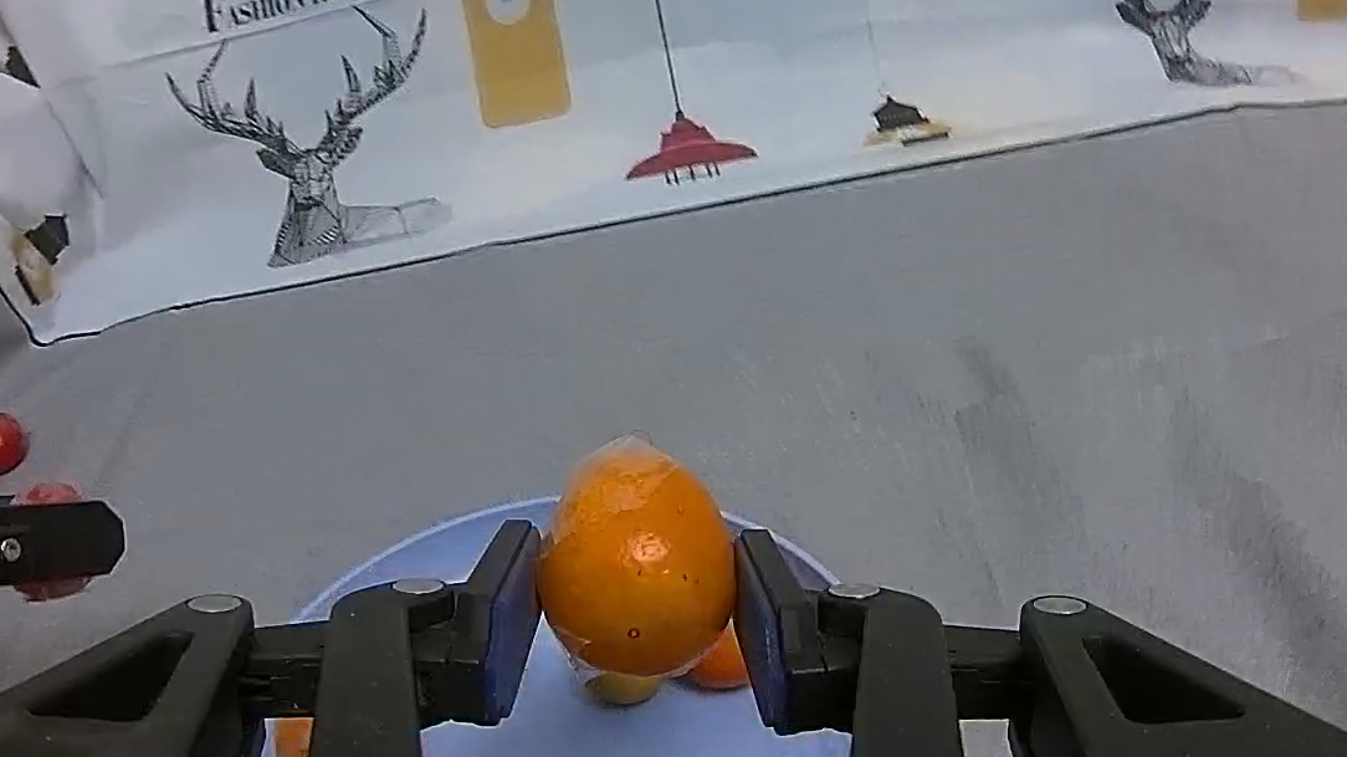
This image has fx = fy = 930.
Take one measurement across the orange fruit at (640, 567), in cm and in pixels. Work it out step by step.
Physical size ≈ 3.4 cm
Edges: (607, 671), (675, 462)
Size in the image = √((675 − 607)² + (671 − 462)²) = 220 px
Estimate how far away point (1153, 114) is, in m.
0.517
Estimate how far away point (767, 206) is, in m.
0.510
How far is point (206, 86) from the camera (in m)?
0.597
